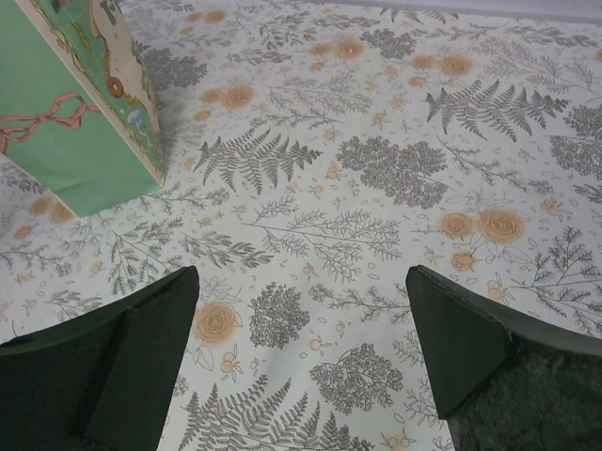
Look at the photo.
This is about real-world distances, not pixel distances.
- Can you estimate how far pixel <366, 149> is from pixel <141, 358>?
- 369 mm
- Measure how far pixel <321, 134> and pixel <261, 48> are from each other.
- 212 mm
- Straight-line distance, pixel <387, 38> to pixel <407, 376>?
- 451 mm
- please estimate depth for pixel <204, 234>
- 402 mm
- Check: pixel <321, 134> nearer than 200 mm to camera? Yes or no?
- No
